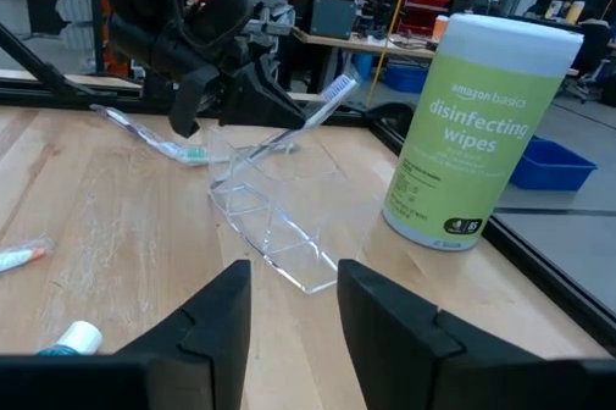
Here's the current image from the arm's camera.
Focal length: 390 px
Would the fingertips overshoot the toothbrush seen at (326, 109) if the gripper advanced 7 in? Write 1 for yes and 0 for no.
0
Considering only the image, should the toothbrush seen at (326, 109) be slid left or right to align with the gripper?
Left.
quick one: in the image, would the cup seen at (272, 223) go down or up to get to the toothbrush seen at (326, 109)?
Up.
